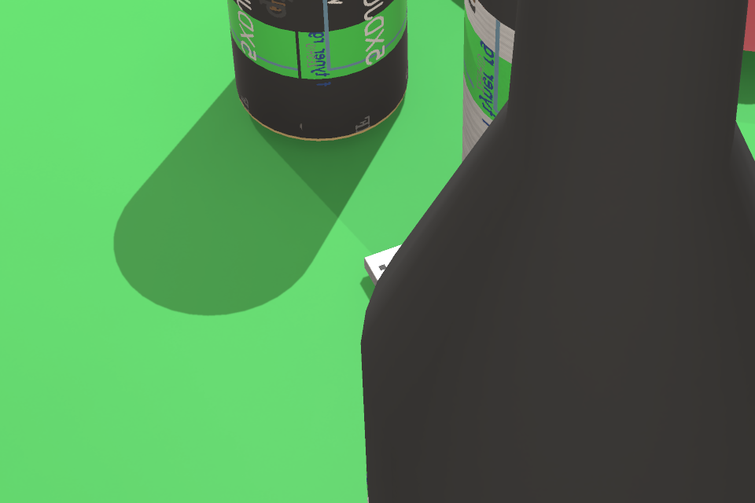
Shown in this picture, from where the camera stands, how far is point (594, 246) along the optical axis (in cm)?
27.6

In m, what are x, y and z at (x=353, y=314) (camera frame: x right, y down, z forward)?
(-0.007, 0.018, 0.566)

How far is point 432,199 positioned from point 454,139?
2.5 centimetres

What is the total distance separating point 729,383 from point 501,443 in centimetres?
3.4

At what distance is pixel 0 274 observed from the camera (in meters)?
0.58

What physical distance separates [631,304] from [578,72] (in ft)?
0.13

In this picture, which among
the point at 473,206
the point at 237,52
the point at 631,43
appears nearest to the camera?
the point at 631,43

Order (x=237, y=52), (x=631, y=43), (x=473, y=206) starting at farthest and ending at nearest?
(x=237, y=52), (x=473, y=206), (x=631, y=43)

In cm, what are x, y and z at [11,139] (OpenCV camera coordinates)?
(-11.2, -3.4, 61.3)

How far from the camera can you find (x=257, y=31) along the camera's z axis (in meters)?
0.58

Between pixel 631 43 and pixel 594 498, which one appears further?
pixel 594 498

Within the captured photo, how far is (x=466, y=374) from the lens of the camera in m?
0.29

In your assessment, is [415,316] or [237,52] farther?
[237,52]

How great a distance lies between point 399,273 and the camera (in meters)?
0.32

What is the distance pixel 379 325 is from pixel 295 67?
274 mm

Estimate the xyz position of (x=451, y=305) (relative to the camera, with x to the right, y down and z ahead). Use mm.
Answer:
(11, 8, 295)

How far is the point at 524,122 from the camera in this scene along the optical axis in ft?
0.90

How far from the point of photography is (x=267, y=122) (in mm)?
606

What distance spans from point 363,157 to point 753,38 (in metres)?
0.12

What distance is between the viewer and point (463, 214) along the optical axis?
293mm

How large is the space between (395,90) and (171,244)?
0.08 meters

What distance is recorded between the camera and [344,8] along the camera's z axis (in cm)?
56.6

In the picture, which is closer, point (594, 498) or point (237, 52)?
point (594, 498)
